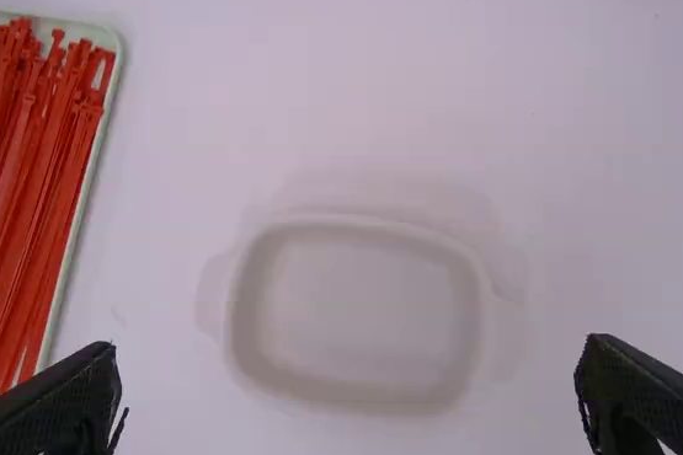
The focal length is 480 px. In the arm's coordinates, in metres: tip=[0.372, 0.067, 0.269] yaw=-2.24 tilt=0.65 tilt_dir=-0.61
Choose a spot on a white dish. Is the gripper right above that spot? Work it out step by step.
White dish: pixel (364, 312)
Spot straight below the gripper: (370, 303)
Error right in the image ~ -0.004 m
Error up in the image ~ -0.007 m
Image right, in the arm's axes = (cos(yaw), sin(yaw)) = (cos(-2.24), sin(-2.24)) = (-0.620, -0.784)
Image up, in the arm's axes = (-sin(yaw), cos(yaw)) = (0.784, -0.620)
Move = error right * image right + error up * image up = -0.004 * (-0.620, -0.784) + (-0.007) * (0.784, -0.620) = (-0.003, 0.007) m
Target = tip + move = (0.372, 0.067) + (-0.003, 0.007) = (0.369, 0.074) m
Length of the move = sqrt((-0.003)**2 + 0.007**2) = 0.008 m
Lined up (within 0.02 m)? 0.008 < 0.02, so yes
